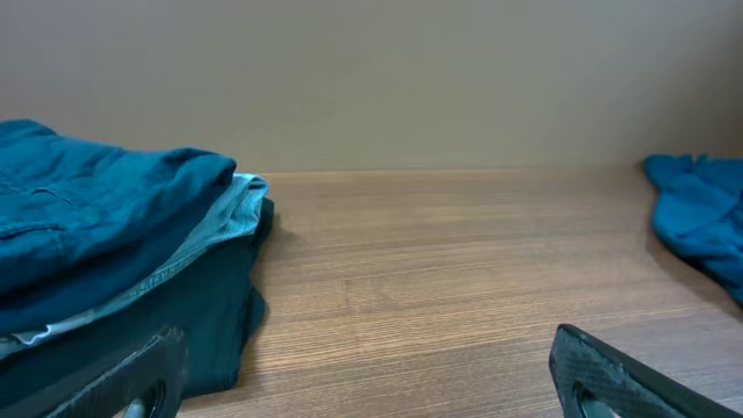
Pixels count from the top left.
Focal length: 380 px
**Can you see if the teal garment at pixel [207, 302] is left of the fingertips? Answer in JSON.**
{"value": true}

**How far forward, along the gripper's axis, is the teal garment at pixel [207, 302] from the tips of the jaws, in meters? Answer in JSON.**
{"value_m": 0.166}

